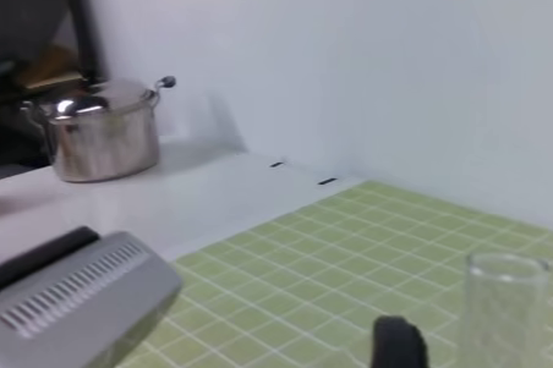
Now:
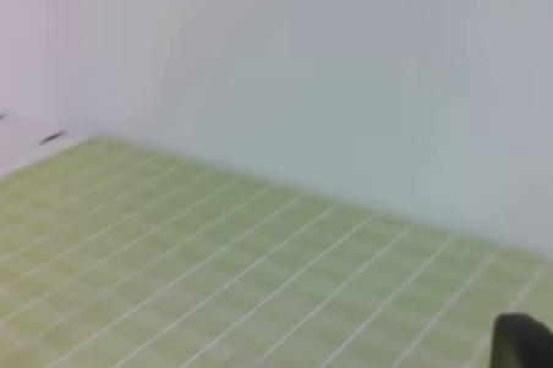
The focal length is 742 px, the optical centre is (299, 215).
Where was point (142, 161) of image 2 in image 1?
[416, 204]
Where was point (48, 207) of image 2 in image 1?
[335, 239]
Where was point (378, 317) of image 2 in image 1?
out of view
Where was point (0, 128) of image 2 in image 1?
[282, 171]
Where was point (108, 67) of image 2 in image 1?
[389, 117]
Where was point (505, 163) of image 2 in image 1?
out of view
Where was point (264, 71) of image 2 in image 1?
[551, 120]
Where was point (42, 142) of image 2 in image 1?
[320, 184]
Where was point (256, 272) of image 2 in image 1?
[544, 311]
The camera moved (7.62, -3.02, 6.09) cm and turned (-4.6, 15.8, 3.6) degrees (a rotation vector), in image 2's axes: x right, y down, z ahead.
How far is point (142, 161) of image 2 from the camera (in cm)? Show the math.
Same point in image 1: (416, 204)
Lens distortion: small
Without the rotation = (416, 204) rotated by (4.6, -15.8, -3.6) degrees = (207, 143)
Disparity in x = 207 − 142 = 65 px
Pixels from centre = 207 − 299 = -92 px
Depth = (focal length × move right − pixels from centre × move ahead) ÷ disparity = (742 × 7.62 − (-92) × 6.09) ÷ 65 = (5654.04 − (-560.28)) ÷ 65 = 6214.32 ÷ 65 = 95.6 cm
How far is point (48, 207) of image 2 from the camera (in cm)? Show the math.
Same point in image 1: (335, 239)
Lens distortion: small
Without the rotation = (335, 239) rotated by (4.6, -15.8, -3.6) degrees = (127, 183)
Disparity in x = 127 − 48 = 79 px
Pixels from centre = 127 − 299 = -172 px
Depth = (focal length × move right − pixels from centre × move ahead) ÷ disparity = (742 × 7.62 − (-172) × 6.09) ÷ 79 = (5654.04 − (-1047.48)) ÷ 79 = 6701.52 ÷ 79 = 84.8 cm
